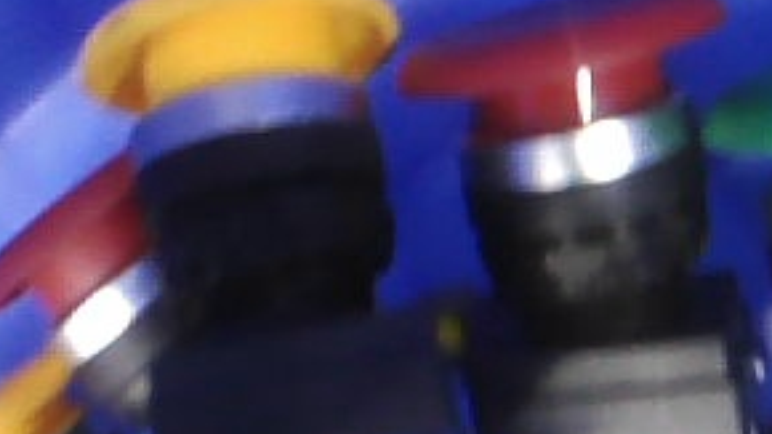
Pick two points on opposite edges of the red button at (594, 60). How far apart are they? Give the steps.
Physical size ≈ 3.0 cm
Endpoints: (439, 98), (708, 34)
Apparent size = sqrt((708 - 439)^2 + (98 - 34)^2) = 277 px
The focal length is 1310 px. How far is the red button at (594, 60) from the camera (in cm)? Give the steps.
Distance from the camera = focal length * physical size / apparent size = 1310 * 3.0 / 277 = 14.2 cm
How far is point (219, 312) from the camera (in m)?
0.152
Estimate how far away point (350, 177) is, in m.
0.154
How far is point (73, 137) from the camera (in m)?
0.194
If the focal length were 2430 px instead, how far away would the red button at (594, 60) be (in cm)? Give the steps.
Distance from the camera = focal length * physical size / apparent size = 2430 * 3.0 / 277 = 26.3 cm
